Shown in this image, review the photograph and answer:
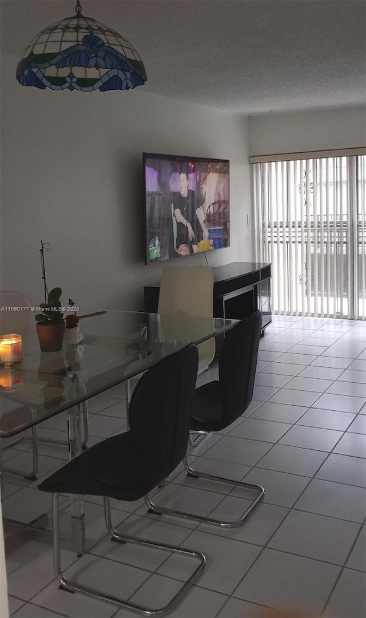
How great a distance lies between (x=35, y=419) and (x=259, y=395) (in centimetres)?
277

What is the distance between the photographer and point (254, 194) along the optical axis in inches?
302

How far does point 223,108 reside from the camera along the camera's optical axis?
6562 millimetres

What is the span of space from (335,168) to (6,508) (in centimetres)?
561

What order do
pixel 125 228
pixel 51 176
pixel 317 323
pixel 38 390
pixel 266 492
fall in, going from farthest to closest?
pixel 317 323 → pixel 125 228 → pixel 51 176 → pixel 266 492 → pixel 38 390

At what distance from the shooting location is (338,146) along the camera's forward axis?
7027 millimetres

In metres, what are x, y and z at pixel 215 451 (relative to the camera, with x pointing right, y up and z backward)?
(0.19, -0.83, -3.55)

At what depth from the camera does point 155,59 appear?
4.15 meters

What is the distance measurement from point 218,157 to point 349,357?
2.69 meters

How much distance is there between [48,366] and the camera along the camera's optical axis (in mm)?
2598

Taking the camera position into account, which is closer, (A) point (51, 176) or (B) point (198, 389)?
(B) point (198, 389)

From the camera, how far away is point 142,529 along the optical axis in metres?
2.75

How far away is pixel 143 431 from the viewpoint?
2146mm

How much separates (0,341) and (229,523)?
1.31m

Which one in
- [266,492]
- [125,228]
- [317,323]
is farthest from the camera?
[317,323]

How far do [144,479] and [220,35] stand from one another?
2.72m

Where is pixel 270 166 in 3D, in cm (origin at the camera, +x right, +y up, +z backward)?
(109, 176, -752)

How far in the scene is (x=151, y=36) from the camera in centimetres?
359

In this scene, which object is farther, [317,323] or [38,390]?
[317,323]

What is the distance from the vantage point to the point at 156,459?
224cm

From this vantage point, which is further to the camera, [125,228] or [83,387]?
[125,228]

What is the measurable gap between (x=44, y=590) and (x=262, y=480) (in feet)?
4.18

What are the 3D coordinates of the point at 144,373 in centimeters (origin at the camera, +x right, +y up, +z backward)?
(-13, -23, -212)
